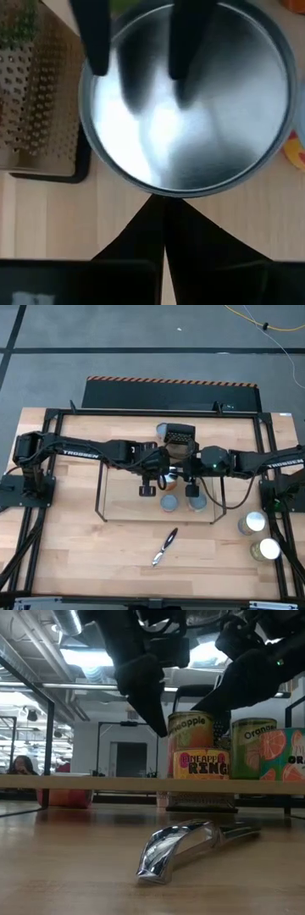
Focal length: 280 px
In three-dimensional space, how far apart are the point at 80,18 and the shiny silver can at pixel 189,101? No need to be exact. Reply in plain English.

It's about 0.04 m.

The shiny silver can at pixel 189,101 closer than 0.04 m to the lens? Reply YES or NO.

NO

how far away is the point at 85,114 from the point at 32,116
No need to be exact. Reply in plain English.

Looks like 0.09 m.

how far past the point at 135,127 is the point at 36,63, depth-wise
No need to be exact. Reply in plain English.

The point at 36,63 sits 0.08 m further back.

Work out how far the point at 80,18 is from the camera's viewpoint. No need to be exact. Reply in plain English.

Depth: 0.07 m.

